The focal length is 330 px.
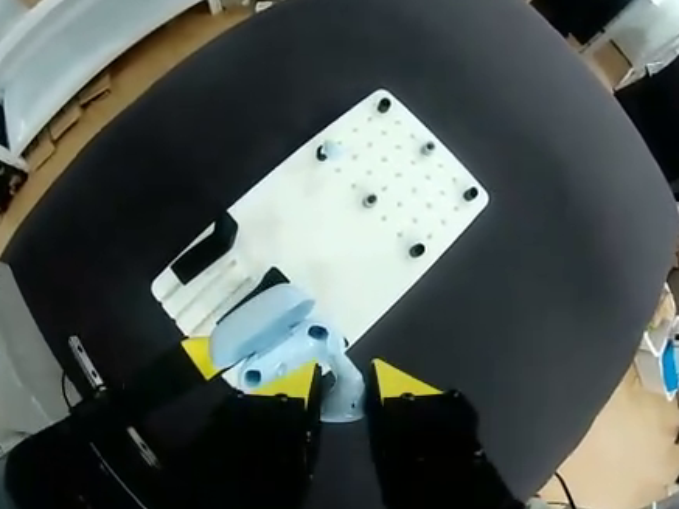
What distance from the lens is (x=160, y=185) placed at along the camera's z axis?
0.910ft

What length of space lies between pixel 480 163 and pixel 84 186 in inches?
16.72

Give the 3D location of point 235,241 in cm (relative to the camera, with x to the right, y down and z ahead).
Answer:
(-8.9, -1.1, 27.3)

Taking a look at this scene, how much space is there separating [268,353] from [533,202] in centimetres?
32.7

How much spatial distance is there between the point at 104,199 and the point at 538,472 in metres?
0.58

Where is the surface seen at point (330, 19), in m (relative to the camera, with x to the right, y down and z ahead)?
(-0.015, -0.281, 0.320)

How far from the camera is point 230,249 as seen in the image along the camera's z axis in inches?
10.68

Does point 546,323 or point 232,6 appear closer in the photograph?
point 546,323

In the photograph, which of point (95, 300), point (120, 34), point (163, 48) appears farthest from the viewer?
point (163, 48)

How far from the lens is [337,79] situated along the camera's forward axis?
309mm

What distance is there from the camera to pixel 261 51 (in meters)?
0.30

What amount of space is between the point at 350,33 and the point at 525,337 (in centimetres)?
39.2

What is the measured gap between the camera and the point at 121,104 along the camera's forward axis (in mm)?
1028

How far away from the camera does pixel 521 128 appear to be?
0.33 meters

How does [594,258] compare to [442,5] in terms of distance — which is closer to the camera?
[594,258]

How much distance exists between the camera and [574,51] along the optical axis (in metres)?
0.37

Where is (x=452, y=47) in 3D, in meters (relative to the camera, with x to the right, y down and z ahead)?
(0.138, -0.259, 0.333)

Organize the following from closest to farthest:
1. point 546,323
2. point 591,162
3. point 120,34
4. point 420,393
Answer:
point 420,393 → point 546,323 → point 591,162 → point 120,34

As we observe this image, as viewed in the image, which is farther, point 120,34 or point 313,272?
point 120,34

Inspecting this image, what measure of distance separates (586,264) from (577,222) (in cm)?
5.3

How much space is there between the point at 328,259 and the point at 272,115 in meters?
0.15

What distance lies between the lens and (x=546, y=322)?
300 millimetres

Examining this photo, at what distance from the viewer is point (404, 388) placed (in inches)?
3.63
